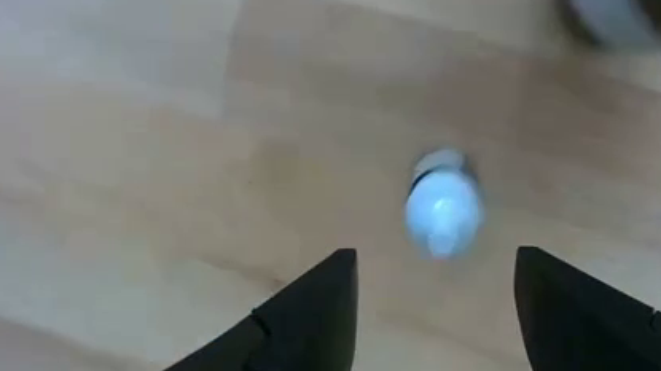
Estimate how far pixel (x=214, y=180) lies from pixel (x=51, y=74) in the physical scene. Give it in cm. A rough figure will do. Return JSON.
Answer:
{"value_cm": 6}
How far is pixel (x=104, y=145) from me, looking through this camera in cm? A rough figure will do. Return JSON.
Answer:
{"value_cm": 18}
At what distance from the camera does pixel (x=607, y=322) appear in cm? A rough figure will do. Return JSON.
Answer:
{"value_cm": 7}
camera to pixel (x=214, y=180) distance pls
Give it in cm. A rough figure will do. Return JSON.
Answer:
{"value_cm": 17}
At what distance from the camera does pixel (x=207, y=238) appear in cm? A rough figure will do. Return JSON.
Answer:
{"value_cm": 18}
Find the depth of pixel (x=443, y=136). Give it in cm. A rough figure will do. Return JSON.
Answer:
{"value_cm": 15}
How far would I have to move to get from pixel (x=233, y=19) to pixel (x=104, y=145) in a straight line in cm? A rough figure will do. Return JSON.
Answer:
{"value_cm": 6}
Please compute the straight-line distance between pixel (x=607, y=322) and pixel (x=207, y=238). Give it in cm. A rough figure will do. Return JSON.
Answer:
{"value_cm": 13}
